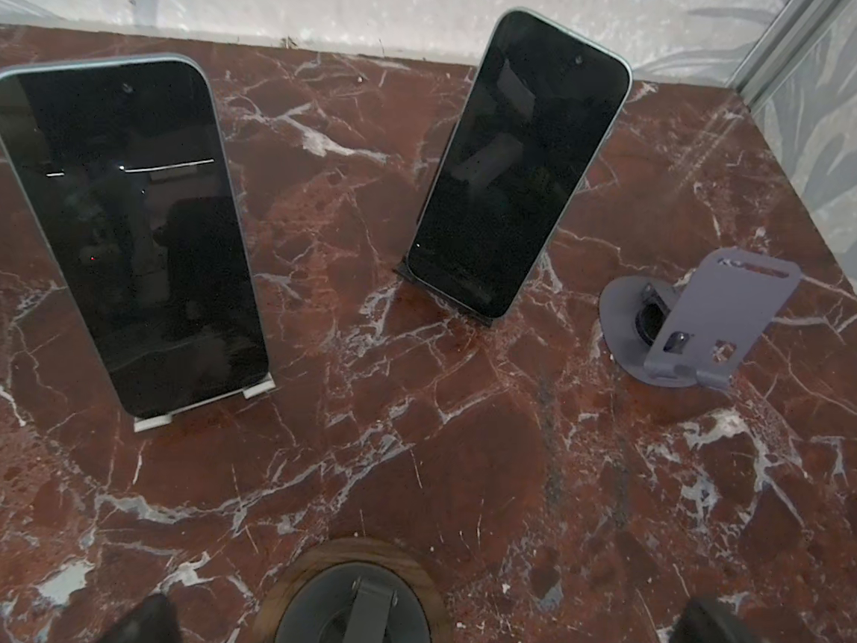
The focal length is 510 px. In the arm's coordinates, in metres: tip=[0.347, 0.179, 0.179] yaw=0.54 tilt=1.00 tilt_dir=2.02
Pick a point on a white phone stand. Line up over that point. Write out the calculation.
White phone stand: at (156, 422)
Where the gripper would land: (372, 636)
Error right in the picture ≈ -0.108 m
Error up in the picture ≈ 0.087 m
Picture right, in the arm's axes = (cos(yaw), sin(yaw)) = (cos(0.54), sin(0.54)) = (0.858, 0.514)
Picture up, in the arm's axes = (-sin(yaw), cos(yaw)) = (-0.514, 0.858)
Move = error right × picture right + error up × picture up = -0.108 × (0.858, 0.514) + 0.087 × (-0.514, 0.858) = (-0.137, 0.019) m
Target = tip + move = (0.347, 0.179) + (-0.137, 0.019) = (0.210, 0.198) m
Distance to move = √((-0.137)² + 0.019²) = 0.138 m
Lined up already (within 0.02 m)? 0.138 ≥ 0.02, so no
